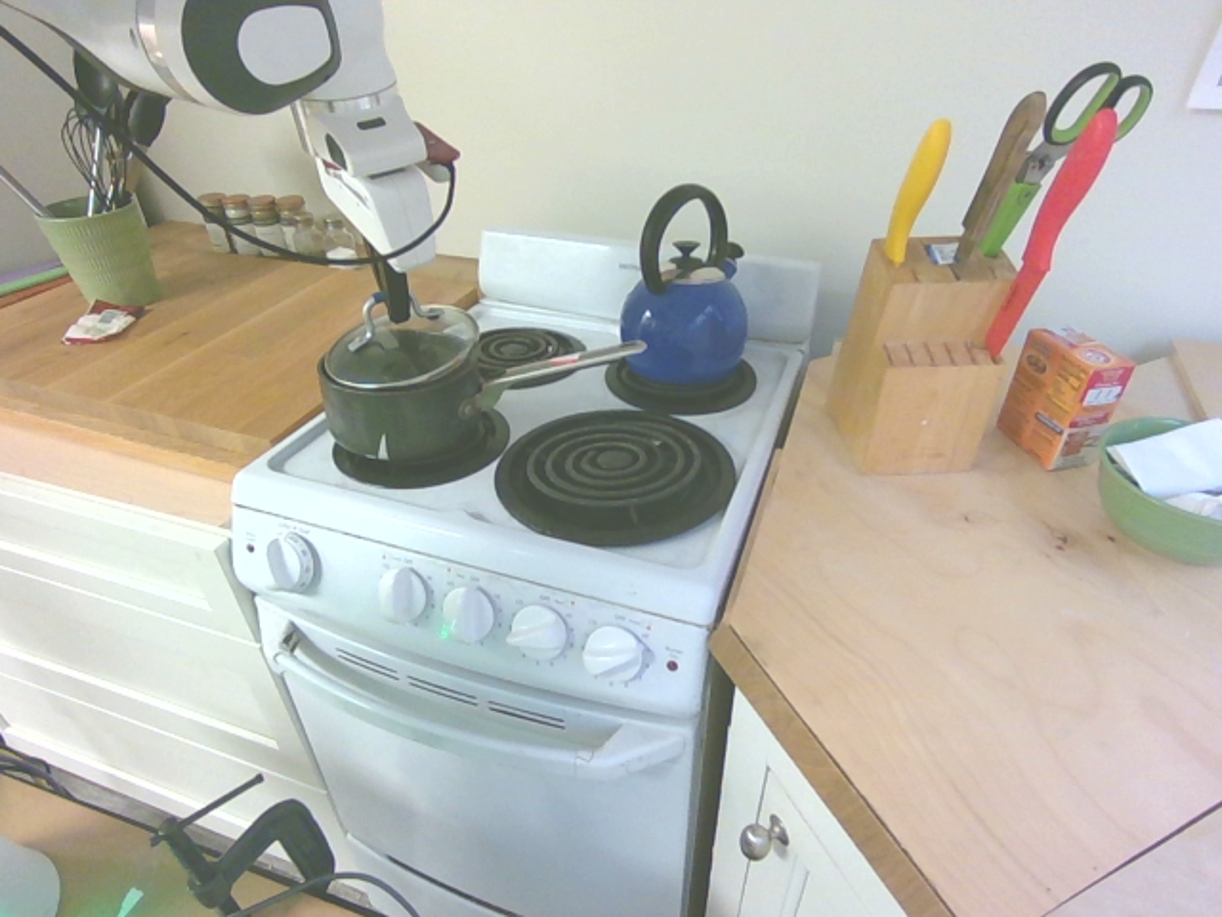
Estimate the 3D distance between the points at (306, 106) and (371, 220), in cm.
9.3
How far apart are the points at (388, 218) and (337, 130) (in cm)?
7.2
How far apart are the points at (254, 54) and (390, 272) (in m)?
0.230
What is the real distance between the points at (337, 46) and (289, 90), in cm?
5.0
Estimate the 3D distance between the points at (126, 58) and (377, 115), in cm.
16.3
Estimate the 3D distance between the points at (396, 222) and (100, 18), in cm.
22.0
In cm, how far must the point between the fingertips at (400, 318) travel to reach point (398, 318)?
1.1
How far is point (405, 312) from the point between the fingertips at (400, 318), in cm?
1.4
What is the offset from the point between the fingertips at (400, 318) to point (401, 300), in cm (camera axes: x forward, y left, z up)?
-2.3, -0.8, 1.2
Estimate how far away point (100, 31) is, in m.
0.499
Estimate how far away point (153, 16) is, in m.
0.463
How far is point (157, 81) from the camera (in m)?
0.507
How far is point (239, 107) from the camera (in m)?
0.497
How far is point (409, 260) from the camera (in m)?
0.602
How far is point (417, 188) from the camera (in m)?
0.580
